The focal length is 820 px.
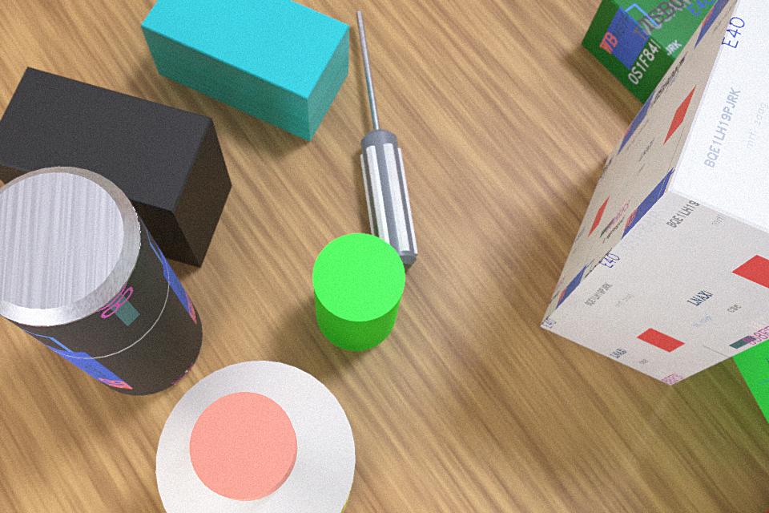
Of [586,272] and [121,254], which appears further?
[586,272]

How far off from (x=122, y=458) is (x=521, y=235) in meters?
0.21

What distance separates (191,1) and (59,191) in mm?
166

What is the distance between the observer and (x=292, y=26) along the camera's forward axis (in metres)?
0.39

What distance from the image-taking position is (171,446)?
26.4cm

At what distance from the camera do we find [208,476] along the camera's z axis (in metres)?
0.23

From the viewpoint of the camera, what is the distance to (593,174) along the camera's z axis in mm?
418

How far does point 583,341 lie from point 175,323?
0.19 m

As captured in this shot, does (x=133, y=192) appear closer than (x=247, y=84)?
Yes

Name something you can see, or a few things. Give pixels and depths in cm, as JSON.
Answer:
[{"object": "bottle", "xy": [256, 445], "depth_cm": 23.3}, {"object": "can", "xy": [94, 281], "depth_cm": 24.8}]

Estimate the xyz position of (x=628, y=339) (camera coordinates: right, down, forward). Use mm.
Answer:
(106, 36, 355)

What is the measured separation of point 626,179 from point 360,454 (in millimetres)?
166

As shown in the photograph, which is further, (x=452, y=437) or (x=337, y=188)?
(x=337, y=188)

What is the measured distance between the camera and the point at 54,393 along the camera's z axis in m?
0.37

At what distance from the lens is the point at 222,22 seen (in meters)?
0.39

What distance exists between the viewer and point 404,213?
388 millimetres

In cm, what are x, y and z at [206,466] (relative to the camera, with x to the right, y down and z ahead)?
(-5.0, 5.9, 23.1)

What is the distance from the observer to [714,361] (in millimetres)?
335
